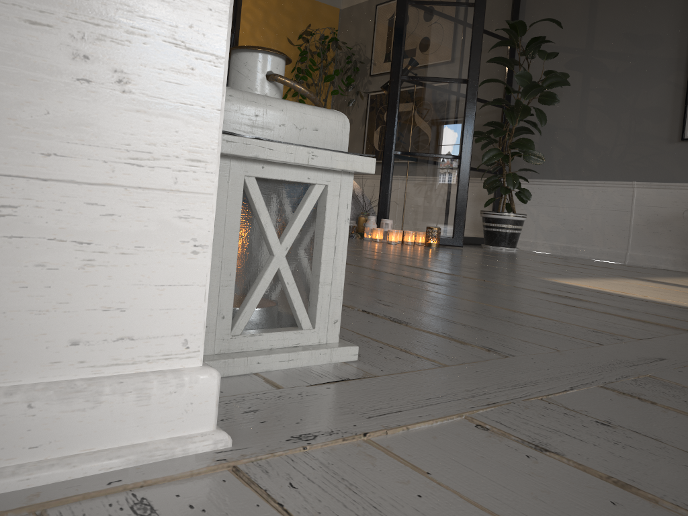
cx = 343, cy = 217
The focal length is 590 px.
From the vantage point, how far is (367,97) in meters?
6.73

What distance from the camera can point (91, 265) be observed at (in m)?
0.51

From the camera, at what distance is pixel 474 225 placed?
5.06 meters

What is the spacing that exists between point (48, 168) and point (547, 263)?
136 inches

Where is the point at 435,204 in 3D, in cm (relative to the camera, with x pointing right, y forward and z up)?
(67, 435, 9)

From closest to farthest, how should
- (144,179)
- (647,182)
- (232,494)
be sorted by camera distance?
(232,494) < (144,179) < (647,182)

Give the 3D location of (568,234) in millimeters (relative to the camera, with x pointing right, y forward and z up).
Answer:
(1777, 4701, -133)

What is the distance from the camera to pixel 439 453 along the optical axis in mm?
614

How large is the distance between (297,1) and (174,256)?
687cm

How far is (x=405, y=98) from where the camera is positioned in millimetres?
4374

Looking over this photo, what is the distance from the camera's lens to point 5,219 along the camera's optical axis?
0.46 meters

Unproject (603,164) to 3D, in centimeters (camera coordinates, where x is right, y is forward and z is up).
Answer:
(197, 451, 40)

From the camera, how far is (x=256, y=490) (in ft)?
1.65

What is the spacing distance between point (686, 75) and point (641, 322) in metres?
3.14

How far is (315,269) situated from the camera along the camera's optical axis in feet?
3.02

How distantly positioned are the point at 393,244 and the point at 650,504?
11.7ft

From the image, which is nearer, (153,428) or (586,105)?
(153,428)

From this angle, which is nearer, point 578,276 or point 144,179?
point 144,179

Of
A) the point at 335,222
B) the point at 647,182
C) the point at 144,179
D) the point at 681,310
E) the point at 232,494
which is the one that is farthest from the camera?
the point at 647,182

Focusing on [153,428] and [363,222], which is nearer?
[153,428]

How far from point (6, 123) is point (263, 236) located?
43cm

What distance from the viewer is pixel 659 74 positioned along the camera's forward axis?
422 cm

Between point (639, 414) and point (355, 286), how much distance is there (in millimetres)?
1078
